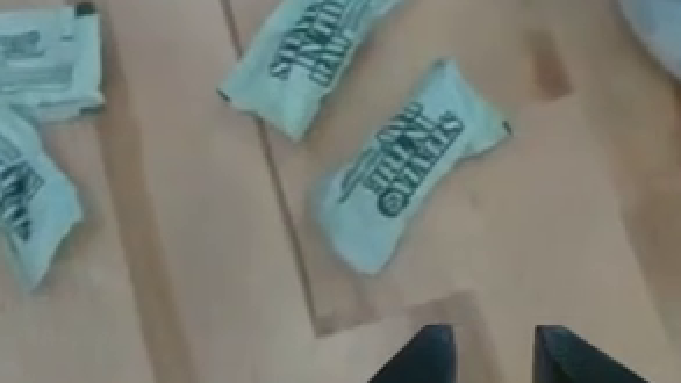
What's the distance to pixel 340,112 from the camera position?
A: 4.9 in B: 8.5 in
B
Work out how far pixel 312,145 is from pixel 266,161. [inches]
0.5 in
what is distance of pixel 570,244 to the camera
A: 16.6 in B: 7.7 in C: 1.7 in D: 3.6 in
B
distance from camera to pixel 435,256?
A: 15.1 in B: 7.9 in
B
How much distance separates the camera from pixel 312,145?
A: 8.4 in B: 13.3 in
A
